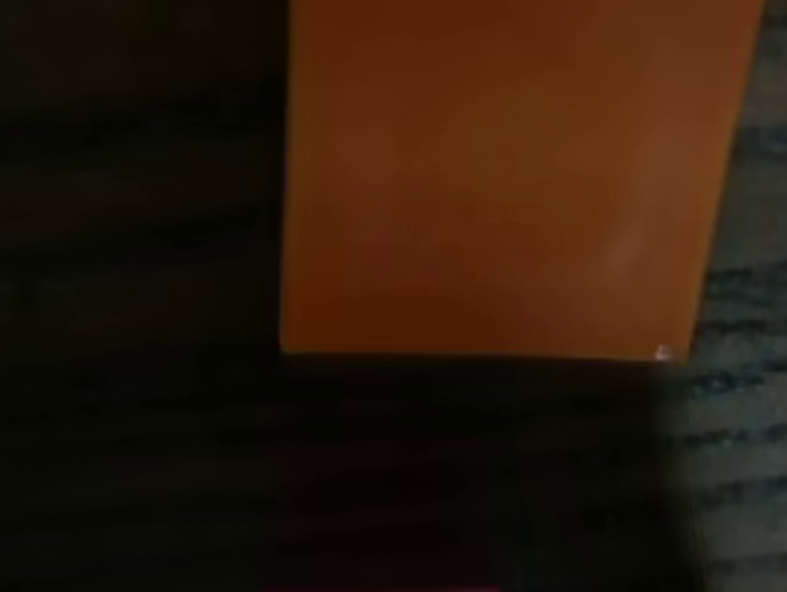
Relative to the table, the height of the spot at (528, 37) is 2.7 centimetres.
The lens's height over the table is 7.7 centimetres.
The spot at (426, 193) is 2.7 centimetres above the table.
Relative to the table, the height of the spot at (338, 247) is 2.7 centimetres.
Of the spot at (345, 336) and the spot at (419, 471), the spot at (345, 336) is higher.
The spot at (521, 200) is 2.7 centimetres above the table.
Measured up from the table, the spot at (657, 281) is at 2.7 centimetres.
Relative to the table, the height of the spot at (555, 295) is 2.7 centimetres.
